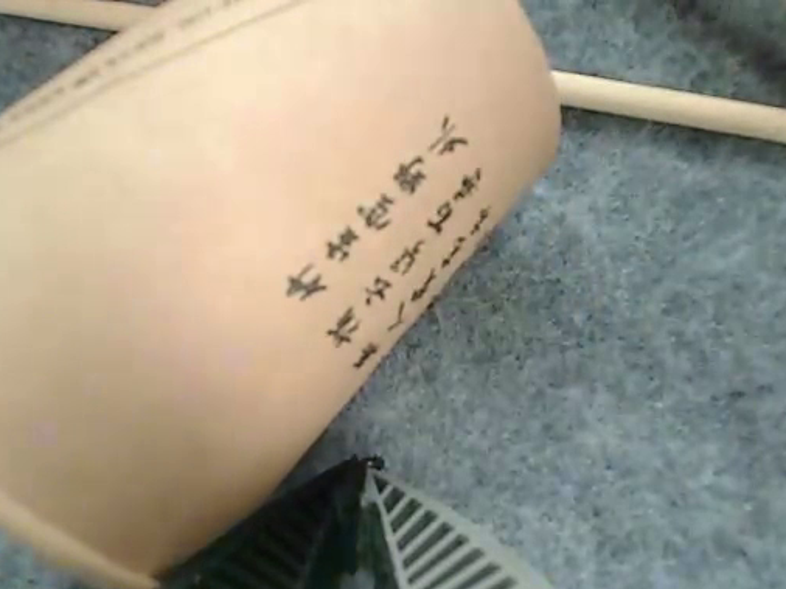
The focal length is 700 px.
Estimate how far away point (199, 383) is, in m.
0.083
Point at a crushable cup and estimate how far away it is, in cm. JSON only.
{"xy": [154, 272], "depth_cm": 7.9}
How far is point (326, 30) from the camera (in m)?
0.083
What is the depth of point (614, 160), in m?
0.135
